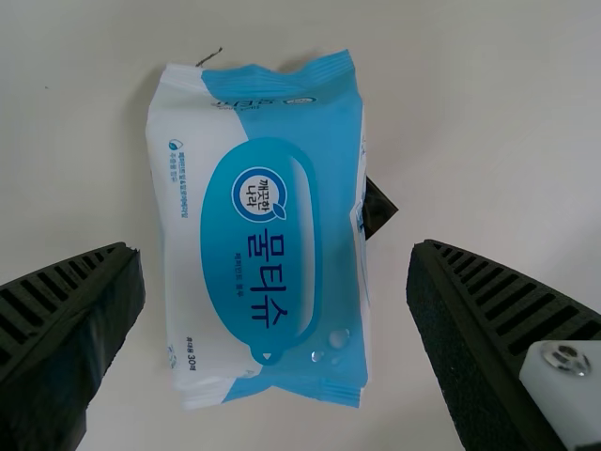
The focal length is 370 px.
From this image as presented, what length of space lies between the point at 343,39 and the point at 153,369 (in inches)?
7.41

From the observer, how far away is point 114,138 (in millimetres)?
172

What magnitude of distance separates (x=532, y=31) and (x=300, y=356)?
17.7 centimetres

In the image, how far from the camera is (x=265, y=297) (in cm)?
13.4

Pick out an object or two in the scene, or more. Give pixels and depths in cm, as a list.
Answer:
- dark square (377,208): 17.9 cm

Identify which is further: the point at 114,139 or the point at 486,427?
the point at 114,139

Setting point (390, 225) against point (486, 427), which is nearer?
point (486, 427)

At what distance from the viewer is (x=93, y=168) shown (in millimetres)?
174

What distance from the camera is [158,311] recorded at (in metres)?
0.185

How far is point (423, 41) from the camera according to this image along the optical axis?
16.7 cm

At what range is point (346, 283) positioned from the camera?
13.6 centimetres

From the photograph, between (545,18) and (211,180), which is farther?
(545,18)

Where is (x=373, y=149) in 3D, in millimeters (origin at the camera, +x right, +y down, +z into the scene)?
(35, -33, 174)

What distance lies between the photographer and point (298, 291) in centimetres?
13.3

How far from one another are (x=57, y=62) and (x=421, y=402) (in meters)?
0.246

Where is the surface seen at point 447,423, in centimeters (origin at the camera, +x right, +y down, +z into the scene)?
(7.9, 11.0, 19.6)

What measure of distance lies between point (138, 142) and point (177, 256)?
0.230ft

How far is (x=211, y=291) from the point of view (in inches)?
5.30
